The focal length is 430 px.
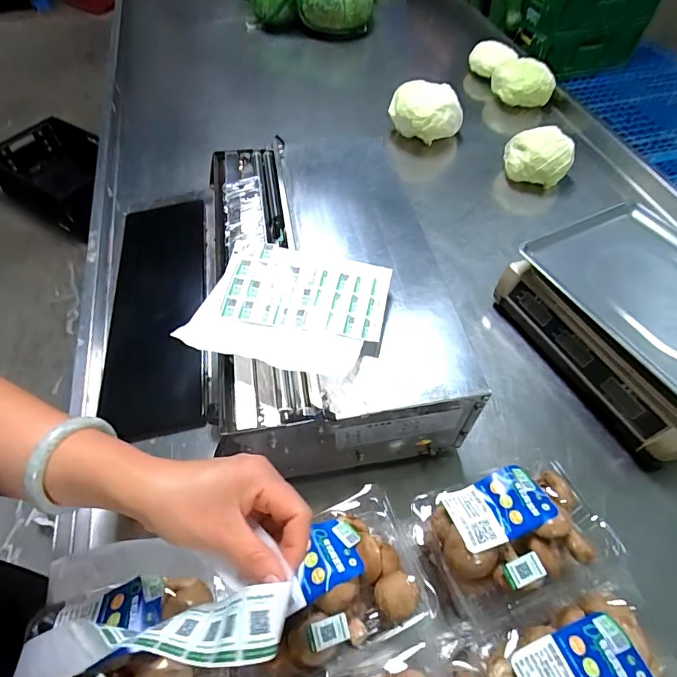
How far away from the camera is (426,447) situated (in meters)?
0.539

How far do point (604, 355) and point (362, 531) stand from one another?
0.399m

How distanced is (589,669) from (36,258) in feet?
7.185

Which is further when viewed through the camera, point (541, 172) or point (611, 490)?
point (541, 172)

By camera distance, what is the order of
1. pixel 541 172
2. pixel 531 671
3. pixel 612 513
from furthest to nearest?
pixel 541 172 > pixel 612 513 > pixel 531 671

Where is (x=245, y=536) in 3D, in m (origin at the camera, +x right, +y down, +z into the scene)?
(-0.060, 0.127, 0.277)

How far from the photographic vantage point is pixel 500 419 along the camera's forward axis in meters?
0.603

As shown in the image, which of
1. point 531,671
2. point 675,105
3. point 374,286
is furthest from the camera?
point 675,105

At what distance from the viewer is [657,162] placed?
1.827 meters

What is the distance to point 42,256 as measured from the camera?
71.86 inches

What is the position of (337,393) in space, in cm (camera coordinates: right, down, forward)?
(-0.1, 5.7, 44.5)

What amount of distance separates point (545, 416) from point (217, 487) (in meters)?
0.487

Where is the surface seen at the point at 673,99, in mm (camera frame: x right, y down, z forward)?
(1565, -1116, 2017)

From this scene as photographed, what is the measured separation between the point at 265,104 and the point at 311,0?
1.079 feet

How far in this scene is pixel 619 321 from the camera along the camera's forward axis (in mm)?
582

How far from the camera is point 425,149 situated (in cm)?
98.4

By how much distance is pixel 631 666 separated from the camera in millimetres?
339

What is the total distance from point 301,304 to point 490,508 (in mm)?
285

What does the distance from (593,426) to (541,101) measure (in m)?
0.794

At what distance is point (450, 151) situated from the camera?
979 mm

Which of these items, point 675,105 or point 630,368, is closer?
point 630,368

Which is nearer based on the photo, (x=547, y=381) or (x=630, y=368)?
(x=630, y=368)

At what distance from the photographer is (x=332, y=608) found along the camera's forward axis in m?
0.368
